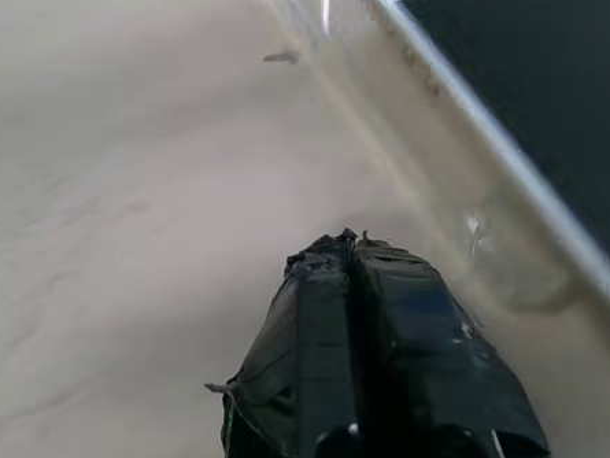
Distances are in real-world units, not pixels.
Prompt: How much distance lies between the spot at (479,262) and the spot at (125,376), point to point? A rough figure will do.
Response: 0.07 m or so.

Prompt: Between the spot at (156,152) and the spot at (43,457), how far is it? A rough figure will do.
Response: Roughly 0.07 m.

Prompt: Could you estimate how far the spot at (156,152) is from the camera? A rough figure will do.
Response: About 0.13 m from the camera.

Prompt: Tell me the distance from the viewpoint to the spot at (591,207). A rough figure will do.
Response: Around 0.10 m.

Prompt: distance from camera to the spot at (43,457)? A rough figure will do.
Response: Roughly 0.10 m from the viewpoint.

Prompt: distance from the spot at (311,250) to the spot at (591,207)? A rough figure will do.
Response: roughly 0.05 m

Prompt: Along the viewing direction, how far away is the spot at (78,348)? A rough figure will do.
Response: Roughly 0.11 m.

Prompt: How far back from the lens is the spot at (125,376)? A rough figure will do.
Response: 0.10 m.

